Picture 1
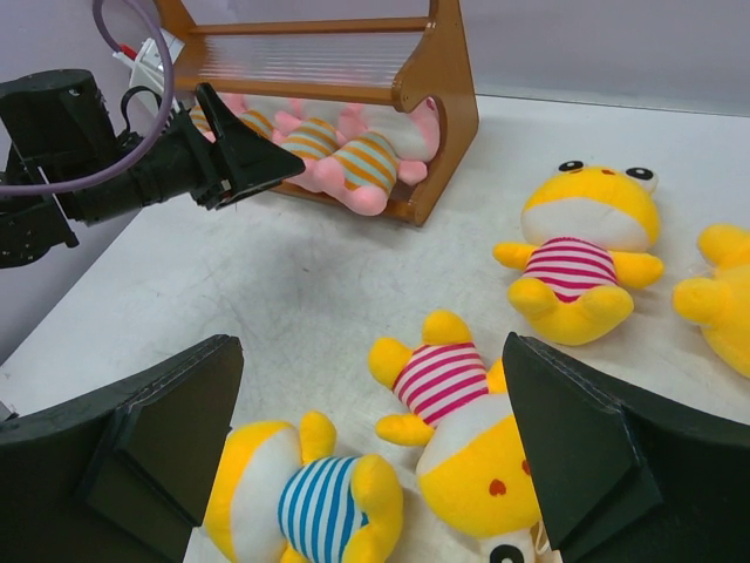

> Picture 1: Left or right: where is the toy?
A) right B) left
A
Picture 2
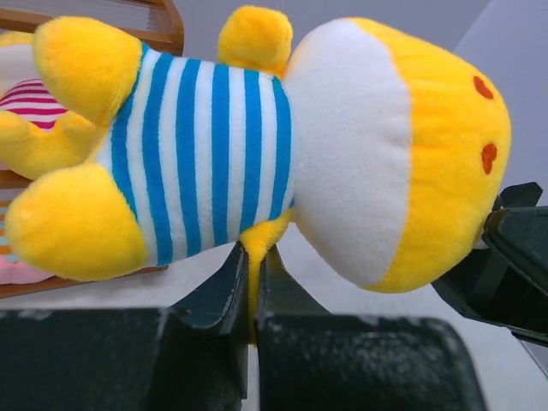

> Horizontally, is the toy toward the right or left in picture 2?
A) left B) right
B
